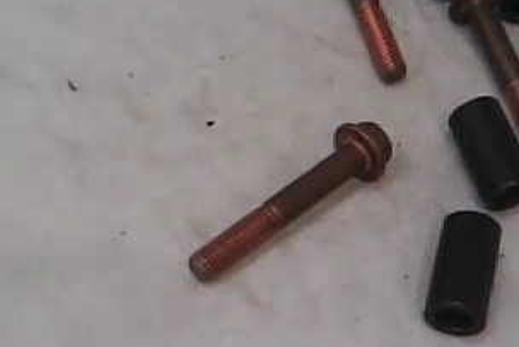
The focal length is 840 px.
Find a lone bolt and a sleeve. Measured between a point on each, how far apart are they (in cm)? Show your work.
Lone bolt: pixel (291, 197), depth: about 26.0 cm
Sleeve: pixel (463, 269), depth: about 25.5 cm
Offset across the image: about 5.7 cm
Depth offset = 26.0 - 25.5 = 0.5 cm
Distance = sqrt(offset across the image^2 + depth offset^2) = sqrt(5.7^2 + 0.5^2) = 5.7 cm
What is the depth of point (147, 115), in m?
0.28
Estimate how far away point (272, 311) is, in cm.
25.0
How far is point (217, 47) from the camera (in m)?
0.30
